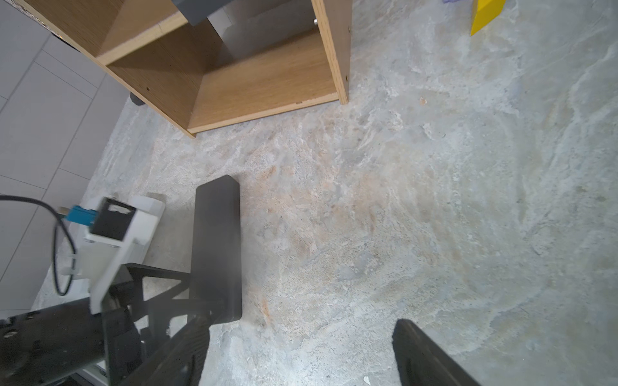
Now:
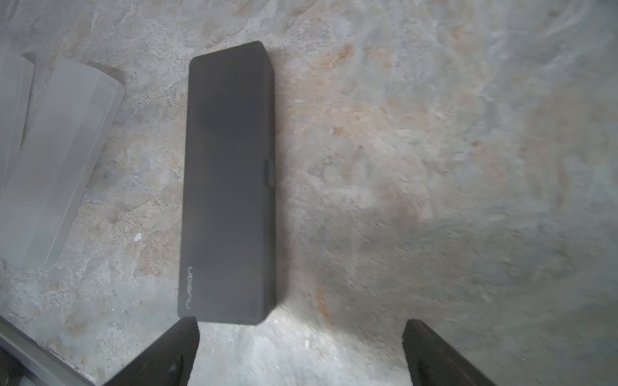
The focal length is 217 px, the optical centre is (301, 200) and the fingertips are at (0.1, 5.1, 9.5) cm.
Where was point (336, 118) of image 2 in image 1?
[269, 204]
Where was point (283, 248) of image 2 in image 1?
[245, 279]
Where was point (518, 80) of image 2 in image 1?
[348, 172]
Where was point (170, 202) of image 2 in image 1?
[186, 264]
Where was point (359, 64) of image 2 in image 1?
[278, 175]
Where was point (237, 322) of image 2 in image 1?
[223, 322]
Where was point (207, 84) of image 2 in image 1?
[204, 199]
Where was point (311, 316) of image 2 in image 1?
[260, 317]
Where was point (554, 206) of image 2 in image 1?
[370, 232]
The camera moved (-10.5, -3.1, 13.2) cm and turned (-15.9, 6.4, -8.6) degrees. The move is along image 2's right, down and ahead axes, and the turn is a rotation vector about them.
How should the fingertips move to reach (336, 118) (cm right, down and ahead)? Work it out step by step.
Match in image 1: (269, 204)
Lens distortion: small
With the camera's turn undone = (269, 204) rotated by (15.9, -6.4, 8.6) degrees = (246, 135)
Parallax in x = 246 - 336 = -90 px
Pixels from centre = 246 - 301 = -55 px
Depth = (focal length * move right - pixels from centre * move ahead) / parallax = (217 * (-10.5) - (-55) * 13.2) / (-90) = (-2278.5 - (-726)) / (-90) = -1552.5 / (-90) = 17.2 cm
Right of the camera ≈ 2.7 cm
Down from the camera ≈ -6.0 cm
Offset = (right, down, depth) - fingertips = (2.7, -6.0, 17.2) - (0.1, 5.1, 9.5) = (2.6, -11.1, 7.7) cm
Would closing now pinch that exact spot? no
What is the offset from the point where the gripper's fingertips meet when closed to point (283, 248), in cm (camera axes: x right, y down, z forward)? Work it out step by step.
Match in image 1: (245, 279)
Lens distortion: small
With the camera's turn undone = (245, 279) rotated by (15.9, -6.4, 8.6) degrees = (215, 207)
Parallax in x = 215 - 283 = -68 px
Pixels from centre = 215 - 301 = -86 px
Depth = (focal length * move right - pixels from centre * move ahead) / parallax = (217 * (-10.5) - (-86) * 13.2) / (-68) = (-2278.5 - (-1135.2)) / (-68) = -1143.3 / (-68) = 16.8 cm
Right of the camera ≈ -1.4 cm
Down from the camera ≈ 3.5 cm
Offset = (right, down, depth) - fingertips = (-1.4, 3.5, 16.8) - (0.1, 5.1, 9.5) = (-1.5, -1.6, 7.3) cm
Would closing now pinch that exact spot? no
